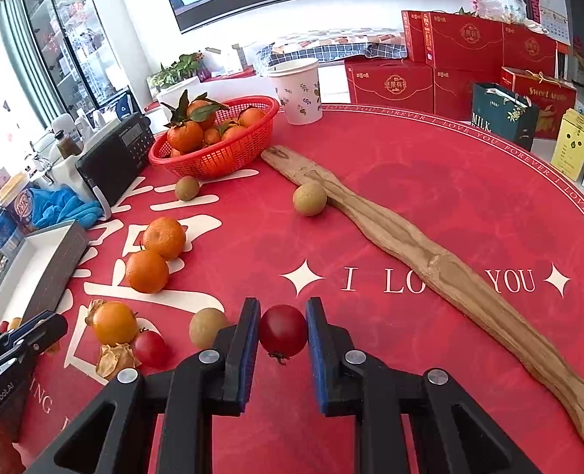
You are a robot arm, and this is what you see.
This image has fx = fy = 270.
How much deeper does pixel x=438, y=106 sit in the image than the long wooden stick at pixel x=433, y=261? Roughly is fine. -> 36 inches
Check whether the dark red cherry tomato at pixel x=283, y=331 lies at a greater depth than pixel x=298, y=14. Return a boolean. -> False
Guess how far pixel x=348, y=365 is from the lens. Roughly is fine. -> 3 inches
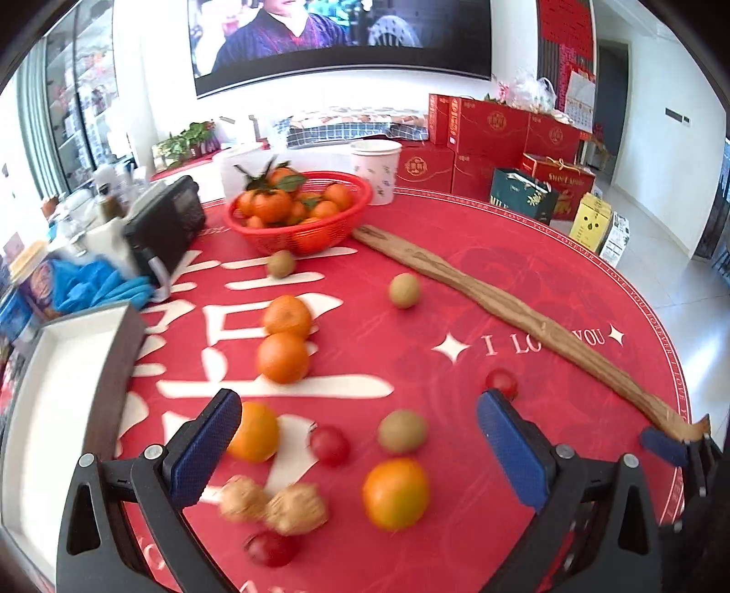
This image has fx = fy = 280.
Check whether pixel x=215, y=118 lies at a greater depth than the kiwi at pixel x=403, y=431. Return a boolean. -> True
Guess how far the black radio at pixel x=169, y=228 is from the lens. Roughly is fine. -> 11 inches
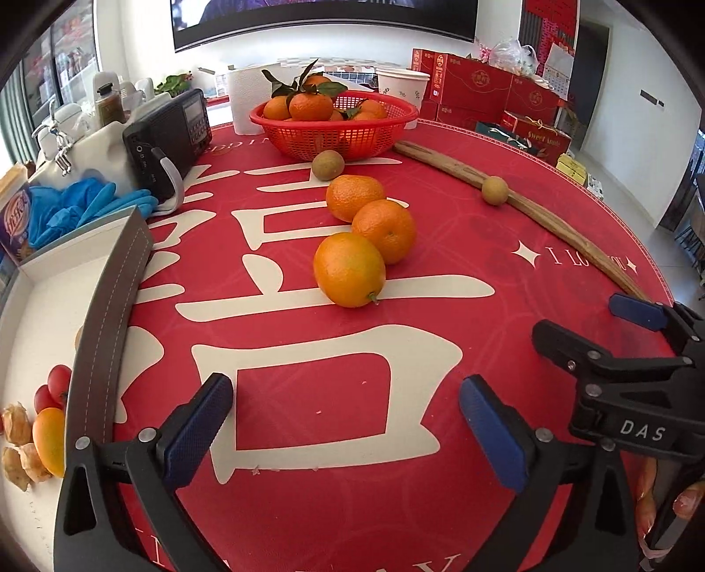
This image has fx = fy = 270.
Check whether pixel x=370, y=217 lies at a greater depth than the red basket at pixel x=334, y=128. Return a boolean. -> False
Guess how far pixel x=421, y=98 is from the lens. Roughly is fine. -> 11 inches
